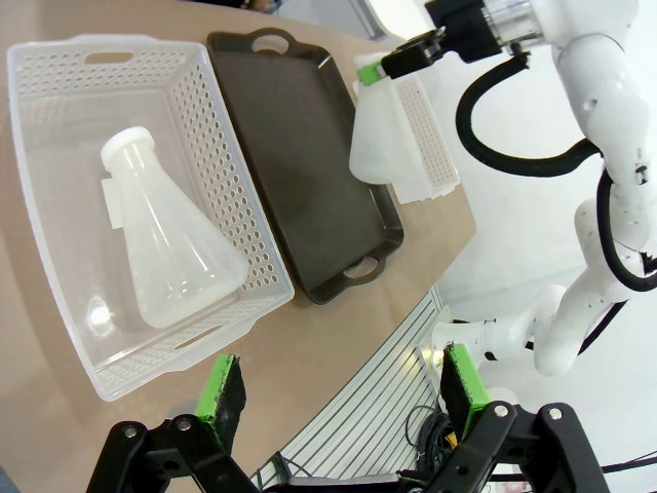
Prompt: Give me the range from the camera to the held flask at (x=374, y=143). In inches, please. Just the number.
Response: 18.3

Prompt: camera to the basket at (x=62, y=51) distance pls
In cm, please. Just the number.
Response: 22.4

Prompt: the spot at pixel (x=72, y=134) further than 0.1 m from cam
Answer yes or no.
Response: yes

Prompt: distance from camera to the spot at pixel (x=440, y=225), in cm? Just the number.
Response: 86.8

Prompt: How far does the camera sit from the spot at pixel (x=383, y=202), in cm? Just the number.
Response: 65.3

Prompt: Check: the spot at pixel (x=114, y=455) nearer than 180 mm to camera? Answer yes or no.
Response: yes

